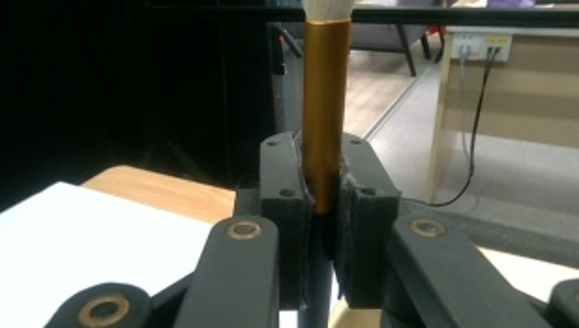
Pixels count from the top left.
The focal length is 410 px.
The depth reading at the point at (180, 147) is 164 centimeters.
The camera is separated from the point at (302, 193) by 9 centimeters.
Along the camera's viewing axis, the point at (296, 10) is 113 centimeters out.
